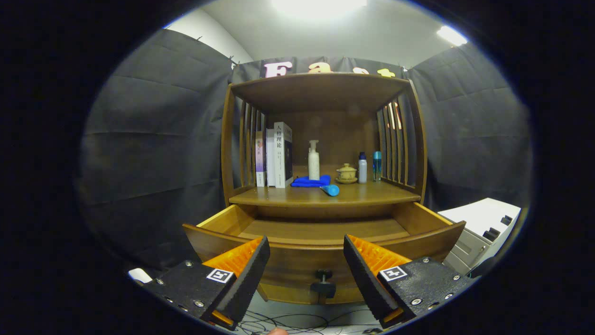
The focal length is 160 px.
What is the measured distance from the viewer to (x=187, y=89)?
736mm

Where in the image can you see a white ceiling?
(357, 31)

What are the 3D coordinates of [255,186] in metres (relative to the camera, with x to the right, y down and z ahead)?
(-0.163, 0.082, 0.582)

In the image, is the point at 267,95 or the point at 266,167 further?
the point at 266,167

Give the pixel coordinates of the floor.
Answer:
[300,318]

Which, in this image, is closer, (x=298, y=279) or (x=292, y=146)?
(x=298, y=279)

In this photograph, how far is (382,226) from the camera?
1.300 feet

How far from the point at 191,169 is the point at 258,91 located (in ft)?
2.399

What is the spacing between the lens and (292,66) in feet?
3.741

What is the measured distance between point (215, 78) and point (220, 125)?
1.733 ft

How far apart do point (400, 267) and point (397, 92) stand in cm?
54.6

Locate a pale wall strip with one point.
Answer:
[205, 33]

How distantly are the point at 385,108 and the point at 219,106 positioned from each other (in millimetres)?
1144

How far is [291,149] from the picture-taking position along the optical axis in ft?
2.234

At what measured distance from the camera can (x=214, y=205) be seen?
3.058ft

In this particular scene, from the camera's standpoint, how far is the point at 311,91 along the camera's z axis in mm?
450

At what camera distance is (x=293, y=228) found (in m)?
0.437

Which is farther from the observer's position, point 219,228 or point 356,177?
point 356,177

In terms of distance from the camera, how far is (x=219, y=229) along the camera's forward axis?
30.8cm

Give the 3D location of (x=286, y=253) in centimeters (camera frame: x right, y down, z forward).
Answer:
(-1.7, 14.2, 19.3)
